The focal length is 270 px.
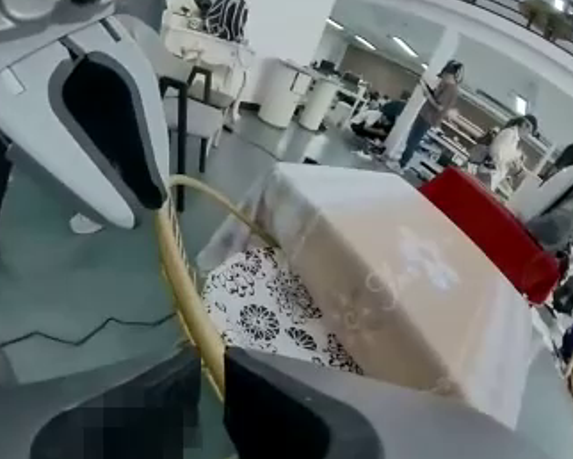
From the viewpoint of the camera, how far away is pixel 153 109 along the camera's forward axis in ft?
0.44

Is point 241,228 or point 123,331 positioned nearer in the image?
point 241,228

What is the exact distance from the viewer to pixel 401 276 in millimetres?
453

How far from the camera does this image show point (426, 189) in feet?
4.18

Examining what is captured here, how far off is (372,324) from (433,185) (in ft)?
3.54

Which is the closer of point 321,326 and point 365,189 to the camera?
point 321,326

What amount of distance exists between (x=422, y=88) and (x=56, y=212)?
4.76 m

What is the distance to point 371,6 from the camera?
4.00 metres

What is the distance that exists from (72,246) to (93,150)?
1.04 metres

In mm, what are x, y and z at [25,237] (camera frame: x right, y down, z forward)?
(-996, 46, 728)

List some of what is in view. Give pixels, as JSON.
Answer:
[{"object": "gold wire", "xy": [191, 292]}]

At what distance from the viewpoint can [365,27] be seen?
458.4 cm

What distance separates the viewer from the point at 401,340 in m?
0.39

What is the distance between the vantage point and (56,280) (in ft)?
2.32

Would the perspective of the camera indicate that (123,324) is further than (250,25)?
No

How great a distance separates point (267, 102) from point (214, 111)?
1.88 metres

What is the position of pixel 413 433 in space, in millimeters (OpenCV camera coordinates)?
(32, 47, 55)

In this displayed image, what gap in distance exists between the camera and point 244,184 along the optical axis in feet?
5.93
